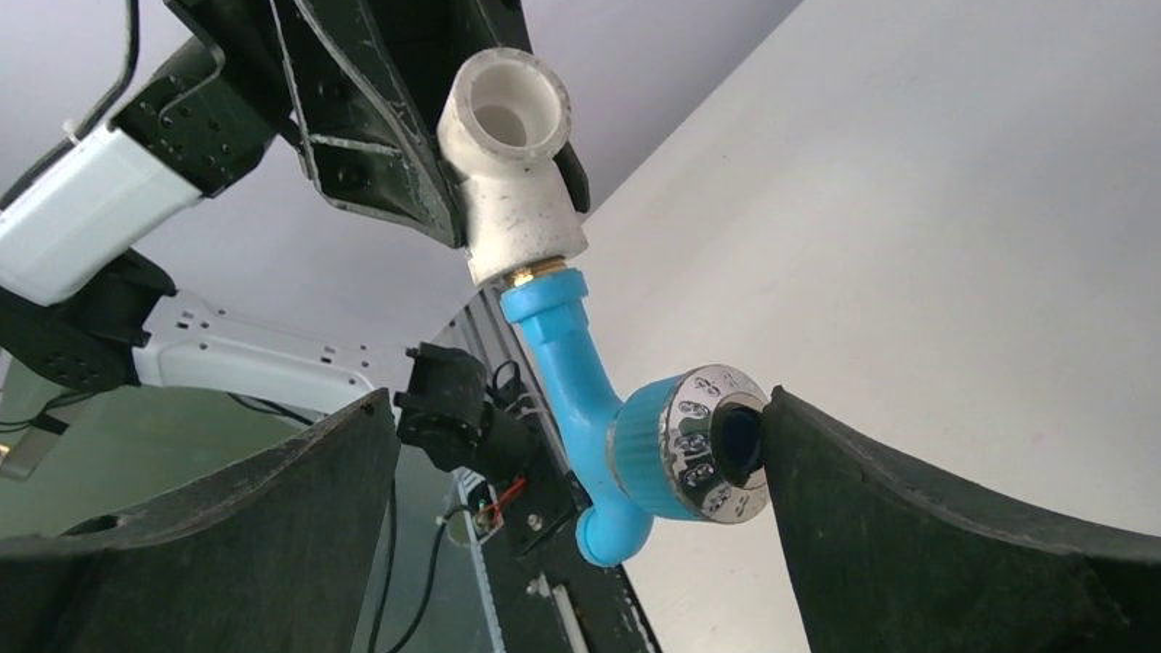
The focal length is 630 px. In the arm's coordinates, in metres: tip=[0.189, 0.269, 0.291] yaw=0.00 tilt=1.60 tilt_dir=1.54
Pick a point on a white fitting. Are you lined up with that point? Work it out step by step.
White fitting: pixel (506, 119)
Going straight down, the gripper lands at: (608, 421)
Gap right in the picture ~ 0.000 m
Gap up in the picture ~ 0.081 m
Picture right, in the arm's axes = (cos(yaw), sin(yaw)) = (cos(0.00), sin(0.00)) = (1.000, 0.000)
Picture up, in the arm's axes = (-sin(yaw), cos(yaw)) = (0.000, 1.000)
Move = gap right * picture right + gap up * picture up = 0.000 * (1.000, 0.000) + 0.081 * (0.000, 1.000) = (0.000, 0.081) m
Goal = tip + move = (0.189, 0.269) + (0.000, 0.081) = (0.189, 0.350) m
Length of the move = sqrt(0.000**2 + 0.081**2) = 0.081 m
Lined up (within 0.02 m)? 0.081 >= 0.02, so no
